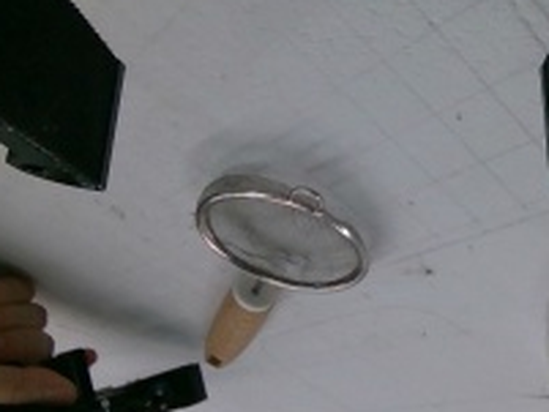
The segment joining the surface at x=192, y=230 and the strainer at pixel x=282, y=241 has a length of 0.05 metres.
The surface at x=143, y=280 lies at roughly 0.35 metres from the camera.
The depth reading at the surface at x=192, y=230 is 0.29 metres.
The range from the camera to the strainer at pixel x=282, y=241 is 0.27 metres.
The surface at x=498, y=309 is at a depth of 0.25 metres.
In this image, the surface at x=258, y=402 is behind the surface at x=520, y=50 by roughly 0.32 metres.
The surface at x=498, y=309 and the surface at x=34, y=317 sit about 0.28 metres from each other.
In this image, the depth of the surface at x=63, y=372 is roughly 0.38 metres.
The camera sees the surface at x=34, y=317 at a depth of 0.39 metres.
